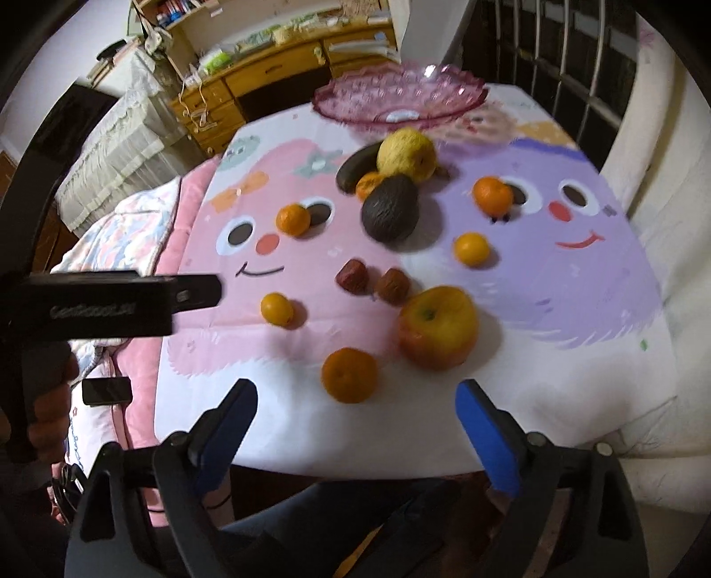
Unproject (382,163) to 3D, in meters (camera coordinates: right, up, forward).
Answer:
(0.028, 0.159, 0.272)

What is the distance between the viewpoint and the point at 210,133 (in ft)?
3.57

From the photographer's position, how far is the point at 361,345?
244 millimetres

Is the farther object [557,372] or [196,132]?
[196,132]

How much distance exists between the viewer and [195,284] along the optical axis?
0.386 feet

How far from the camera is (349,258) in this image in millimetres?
282

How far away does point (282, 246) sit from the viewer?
0.31 metres

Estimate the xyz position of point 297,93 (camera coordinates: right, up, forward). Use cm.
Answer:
(-35.8, 130.0, 125.5)

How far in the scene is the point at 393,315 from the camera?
0.25 m

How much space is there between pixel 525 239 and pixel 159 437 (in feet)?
1.62

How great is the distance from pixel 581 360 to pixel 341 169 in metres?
0.34

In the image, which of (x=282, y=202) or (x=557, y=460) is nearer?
(x=557, y=460)

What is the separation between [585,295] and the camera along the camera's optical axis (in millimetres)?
207

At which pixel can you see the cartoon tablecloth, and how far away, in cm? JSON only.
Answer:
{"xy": [577, 276], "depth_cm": 21.5}

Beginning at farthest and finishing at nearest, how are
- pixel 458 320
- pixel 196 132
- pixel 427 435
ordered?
1. pixel 196 132
2. pixel 427 435
3. pixel 458 320

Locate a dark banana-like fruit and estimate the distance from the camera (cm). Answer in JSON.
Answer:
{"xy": [355, 169], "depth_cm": 30.8}

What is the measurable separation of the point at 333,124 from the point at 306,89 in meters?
1.30

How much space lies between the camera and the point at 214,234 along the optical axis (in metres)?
0.36

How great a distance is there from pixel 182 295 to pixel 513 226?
0.30 m
